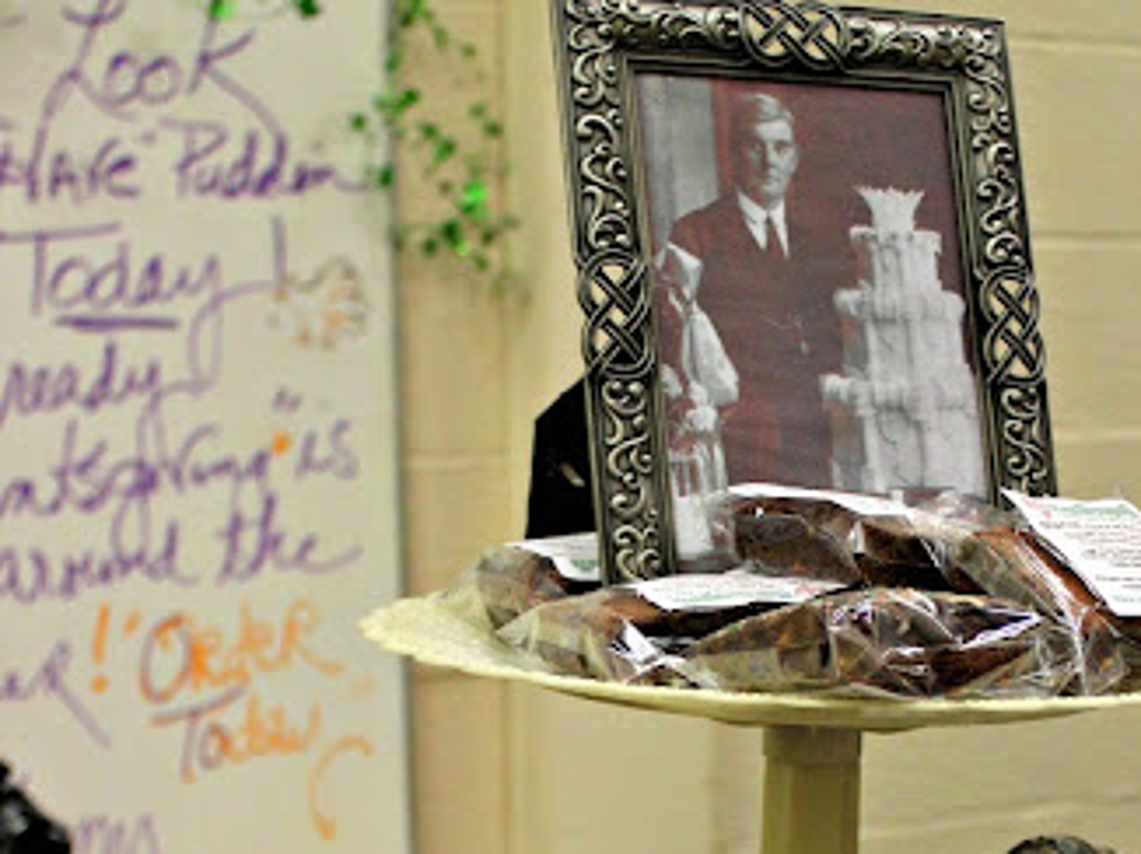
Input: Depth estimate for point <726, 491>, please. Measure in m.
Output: 1.285 meters or so.
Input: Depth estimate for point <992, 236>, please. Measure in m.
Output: 1.357 meters or so.
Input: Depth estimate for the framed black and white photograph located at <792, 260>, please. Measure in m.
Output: 1.313 meters or so.
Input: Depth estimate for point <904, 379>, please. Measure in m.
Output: 1.335 meters or so.
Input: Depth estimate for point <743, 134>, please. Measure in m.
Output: 1.308 meters or so.
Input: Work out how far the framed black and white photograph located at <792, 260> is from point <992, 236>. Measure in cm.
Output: 8.8 centimeters or so.
